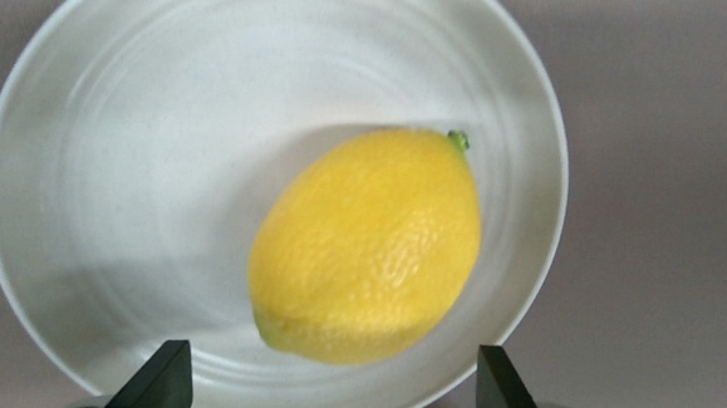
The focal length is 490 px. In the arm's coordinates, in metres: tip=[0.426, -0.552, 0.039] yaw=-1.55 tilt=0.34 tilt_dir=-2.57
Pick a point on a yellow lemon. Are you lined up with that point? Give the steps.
Yellow lemon: at (368, 242)
Going straight down, the gripper lands at: (322, 300)
Offset right in the picture ≈ 0.012 m
Offset up in the picture ≈ 0.050 m
Picture right, in the arm's axes = (cos(yaw), sin(yaw)) = (cos(-1.55), sin(-1.55)) = (0.021, -1.000)
Picture up, in the arm's axes = (-sin(yaw), cos(yaw)) = (1.000, 0.021)
Move = offset right × picture right + offset up × picture up = 0.012 × (0.021, -1.000) + 0.050 × (1.000, 0.021) = (0.050, -0.011) m
Target = tip + move = (0.426, -0.552) + (0.050, -0.011) = (0.476, -0.563) m
Distance to move = √(0.050² + (-0.011)²) = 0.051 m
Lined up (within 0.02 m)? 0.051 ≥ 0.02, so no
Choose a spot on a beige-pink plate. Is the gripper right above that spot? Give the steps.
Beige-pink plate: at (136, 128)
Going straight down, the gripper lands at: (322, 300)
Offset right in the picture ≈ -0.058 m
Offset up in the picture ≈ 0.077 m
Picture right, in the arm's axes = (cos(yaw), sin(yaw)) = (cos(-1.55), sin(-1.55)) = (0.021, -1.000)
Picture up, in the arm's axes = (-sin(yaw), cos(yaw)) = (1.000, 0.021)
Move = offset right × picture right + offset up × picture up = -0.058 × (0.021, -1.000) + 0.077 × (1.000, 0.021) = (0.076, 0.060) m
Target = tip + move = (0.426, -0.552) + (0.076, 0.060) = (0.502, -0.492) m
Distance to move = √(0.076² + 0.060²) = 0.097 m
Lined up (within 0.02 m)? 0.097 ≥ 0.02, so no
